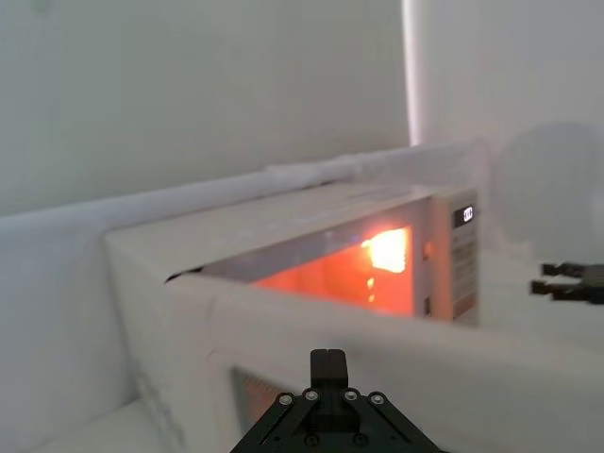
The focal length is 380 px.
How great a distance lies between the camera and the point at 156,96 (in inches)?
25.19

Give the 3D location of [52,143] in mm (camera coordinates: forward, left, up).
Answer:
(549, 374, 123)

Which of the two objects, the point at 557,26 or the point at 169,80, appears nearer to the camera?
the point at 169,80

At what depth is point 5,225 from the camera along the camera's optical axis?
1.433 ft

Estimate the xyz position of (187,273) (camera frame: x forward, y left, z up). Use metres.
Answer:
(0.290, 0.091, -0.036)

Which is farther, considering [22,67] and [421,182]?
[421,182]

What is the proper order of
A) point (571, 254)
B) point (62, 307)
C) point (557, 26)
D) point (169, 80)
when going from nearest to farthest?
point (62, 307) → point (169, 80) → point (557, 26) → point (571, 254)

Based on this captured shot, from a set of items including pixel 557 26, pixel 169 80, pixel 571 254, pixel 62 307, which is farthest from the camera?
pixel 571 254

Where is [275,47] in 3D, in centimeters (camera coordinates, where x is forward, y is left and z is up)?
(79.8, 6.4, 38.4)

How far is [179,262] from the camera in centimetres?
31.1

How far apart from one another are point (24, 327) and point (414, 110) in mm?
1121

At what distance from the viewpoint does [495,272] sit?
0.87m

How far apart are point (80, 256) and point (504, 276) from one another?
820 millimetres

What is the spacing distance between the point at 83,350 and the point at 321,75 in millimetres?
742

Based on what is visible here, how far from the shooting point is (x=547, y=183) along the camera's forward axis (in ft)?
3.32

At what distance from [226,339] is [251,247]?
0.10 meters

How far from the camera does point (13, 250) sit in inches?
17.38

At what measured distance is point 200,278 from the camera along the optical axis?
0.28m

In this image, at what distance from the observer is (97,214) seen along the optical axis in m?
0.49

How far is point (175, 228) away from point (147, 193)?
116 millimetres

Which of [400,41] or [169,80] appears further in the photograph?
[400,41]

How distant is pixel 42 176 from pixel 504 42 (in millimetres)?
1106

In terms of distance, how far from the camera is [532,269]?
2.807ft
